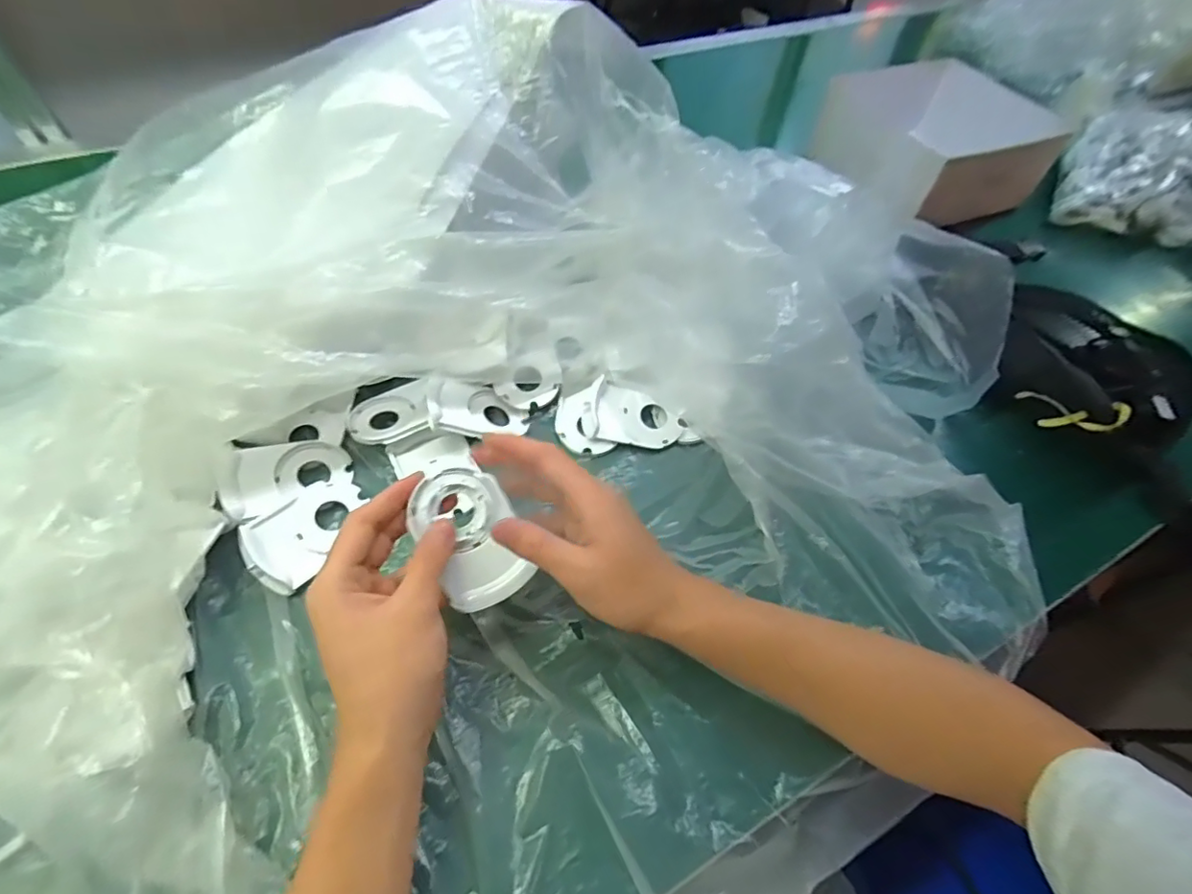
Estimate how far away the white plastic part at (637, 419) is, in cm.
45.6
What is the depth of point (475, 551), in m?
0.322
